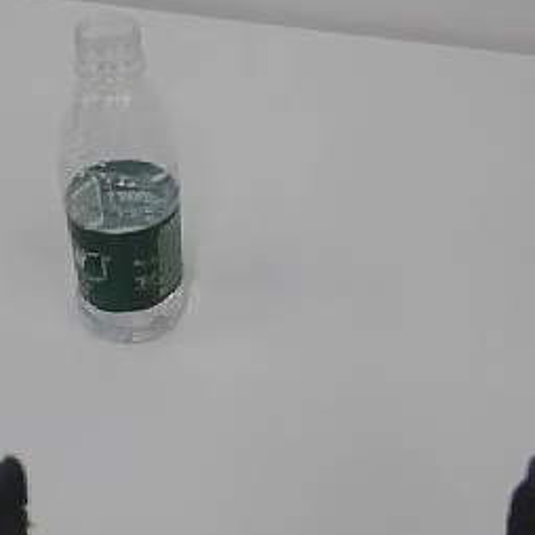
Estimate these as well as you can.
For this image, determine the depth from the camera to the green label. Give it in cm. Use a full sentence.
The camera sees the green label at a depth of 52.0 cm.
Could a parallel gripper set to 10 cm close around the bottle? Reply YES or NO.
YES
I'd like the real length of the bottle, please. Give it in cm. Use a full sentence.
The length of the bottle is about 17.0 cm.
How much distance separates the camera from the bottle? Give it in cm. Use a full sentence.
In this image, the depth of the bottle is roughly 49.2 cm.
